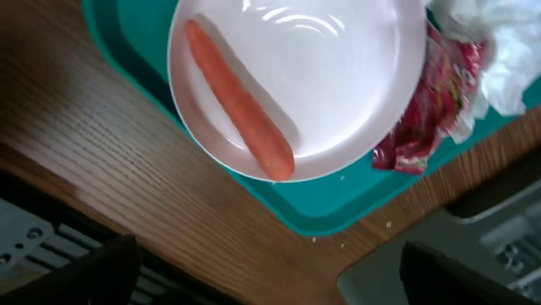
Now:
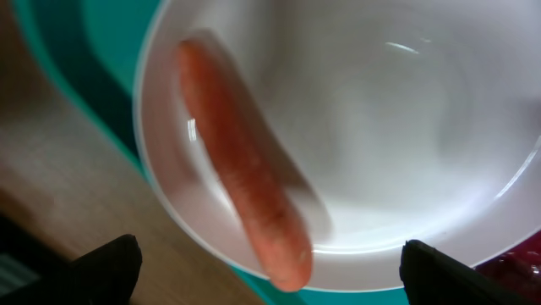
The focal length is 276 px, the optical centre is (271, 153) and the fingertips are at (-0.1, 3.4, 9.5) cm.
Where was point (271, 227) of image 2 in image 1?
[262, 129]
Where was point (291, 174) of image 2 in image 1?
[270, 105]
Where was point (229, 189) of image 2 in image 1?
[231, 111]
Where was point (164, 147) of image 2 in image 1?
[182, 94]
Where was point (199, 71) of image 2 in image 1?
[201, 37]
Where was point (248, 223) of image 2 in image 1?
[247, 131]
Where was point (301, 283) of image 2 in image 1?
[288, 170]
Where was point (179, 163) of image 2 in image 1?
[192, 107]
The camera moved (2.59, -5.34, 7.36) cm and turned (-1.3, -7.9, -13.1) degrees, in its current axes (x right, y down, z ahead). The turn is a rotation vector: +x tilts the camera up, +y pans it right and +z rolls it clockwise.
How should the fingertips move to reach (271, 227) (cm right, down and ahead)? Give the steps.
In image 1: (262, 129)
Lens distortion: small
Corrected for the turn = (262, 129) rotated by (1.3, 7.9, 13.1) degrees = (306, 125)
Shift in y = 125 - 227 = -102 px
Pixels from centre = 125 - 153 = -28 px
Depth = (focal length * move down - pixels from centre * move ahead) / shift = (276 * (-5.34) - (-28) * 7.36) / (-102) = (-1473.84 - (-206.08)) / (-102) = -1267.76 / (-102) = 12.4 cm
Right of the camera = (x - centre x) * depth / focal length = (271 - 271) * 12.4 / 276 = 0.0 cm
Down from the camera = (y - centre y) * depth / focal length = (227 - 153) * 12.4 / 276 = 3.3 cm
From the fingertips = (right, down, depth) - fingertips = (0.0, 3.3, 12.4) - (-0.1, 3.4, 9.5) = (0.1, -0.1, 2.9) cm
Between the fingers? no
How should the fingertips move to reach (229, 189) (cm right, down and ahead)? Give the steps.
In image 1: (231, 111)
Lens distortion: small
Corrected for the turn = (231, 111) rotated by (1.3, 7.9, 13.1) degrees = (280, 101)
Shift in y = 101 - 189 = -88 px
Pixels from centre = 101 - 153 = -52 px
Depth = (focal length * move down - pixels from centre * move ahead) / shift = (276 * (-5.34) - (-52) * 7.36) / (-88) = (-1473.84 - (-382.72)) / (-88) = -1091.12 / (-88) = 12.4 cm
Right of the camera = (x - centre x) * depth / focal length = (229 - 271) * 12.4 / 276 = -1.9 cm
Down from the camera = (y - centre y) * depth / focal length = (189 - 153) * 12.4 / 276 = 1.6 cm
From the fingertips = (right, down, depth) - fingertips = (-1.9, 1.6, 12.4) - (-0.1, 3.4, 9.5) = (-1.8, -1.8, 2.9) cm
Between the fingers? no
